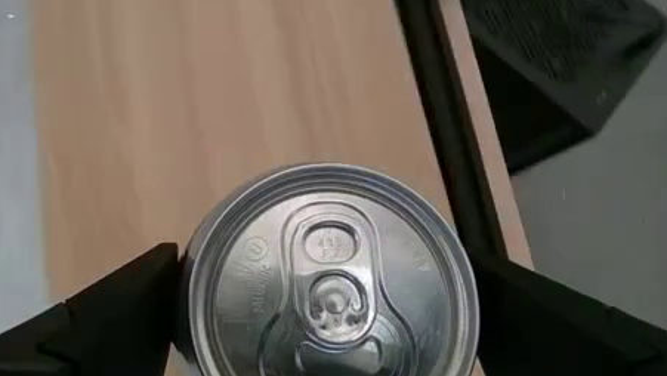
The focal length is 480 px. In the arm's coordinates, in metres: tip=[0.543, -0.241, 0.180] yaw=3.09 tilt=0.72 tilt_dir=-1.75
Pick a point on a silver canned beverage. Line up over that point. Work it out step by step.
Silver canned beverage: pixel (327, 332)
Spot straight below the gripper: (324, 265)
Gap right in the picture ≈ -0.003 m
Gap up in the picture ≈ -0.015 m
Picture right, in the arm's axes = (cos(yaw), sin(yaw)) = (cos(3.09), sin(3.09)) = (-0.999, 0.052)
Picture up, in the arm's axes = (-sin(yaw), cos(yaw)) = (-0.052, -0.999)
Move = gap right × picture right + gap up × picture up = -0.003 × (-0.999, 0.052) + (-0.015) × (-0.052, -0.999) = (0.004, 0.015) m
Goal = tip + move = (0.543, -0.241) + (0.004, 0.015) = (0.547, -0.226) m
Length of the move = √(0.004² + 0.015²) = 0.016 m
Already lined up (within 0.02 m)? 0.016 < 0.02, so yes
